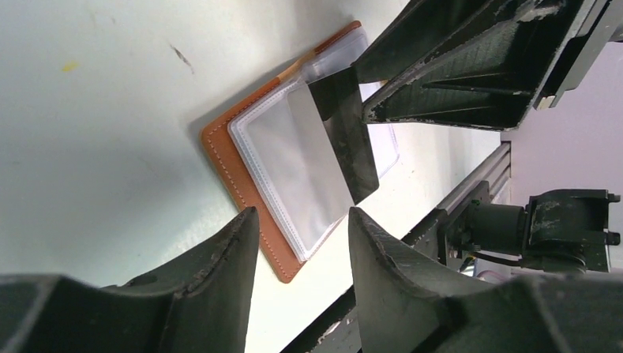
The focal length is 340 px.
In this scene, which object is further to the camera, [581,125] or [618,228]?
[581,125]

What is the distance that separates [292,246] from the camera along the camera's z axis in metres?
0.19

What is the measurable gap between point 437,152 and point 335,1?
0.22m

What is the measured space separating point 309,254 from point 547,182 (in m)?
0.65

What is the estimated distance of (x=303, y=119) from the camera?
0.19m

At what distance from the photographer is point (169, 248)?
144 mm

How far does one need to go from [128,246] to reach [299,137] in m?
0.10

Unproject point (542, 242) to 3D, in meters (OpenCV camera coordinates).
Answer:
(0.252, 0.072, 0.372)

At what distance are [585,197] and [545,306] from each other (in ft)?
1.43

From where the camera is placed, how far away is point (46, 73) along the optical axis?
109mm

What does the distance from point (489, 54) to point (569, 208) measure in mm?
303

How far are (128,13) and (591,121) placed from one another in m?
0.73

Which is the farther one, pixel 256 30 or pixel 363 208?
pixel 363 208

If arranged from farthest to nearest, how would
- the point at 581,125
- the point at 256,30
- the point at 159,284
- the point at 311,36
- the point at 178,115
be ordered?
the point at 581,125 → the point at 311,36 → the point at 256,30 → the point at 178,115 → the point at 159,284

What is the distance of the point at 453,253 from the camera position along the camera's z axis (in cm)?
40.4

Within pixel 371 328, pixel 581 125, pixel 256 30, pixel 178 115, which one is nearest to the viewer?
pixel 371 328

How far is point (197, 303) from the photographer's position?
64 mm

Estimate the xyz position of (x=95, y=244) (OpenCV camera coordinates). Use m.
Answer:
(-0.079, 0.025, 0.123)

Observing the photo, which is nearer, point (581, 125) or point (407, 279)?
point (407, 279)

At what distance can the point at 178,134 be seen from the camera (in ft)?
0.48

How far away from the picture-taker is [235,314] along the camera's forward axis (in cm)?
9.8

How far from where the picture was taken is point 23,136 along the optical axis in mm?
105

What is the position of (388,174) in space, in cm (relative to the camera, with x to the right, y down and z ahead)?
(6.7, -0.1, 29.5)
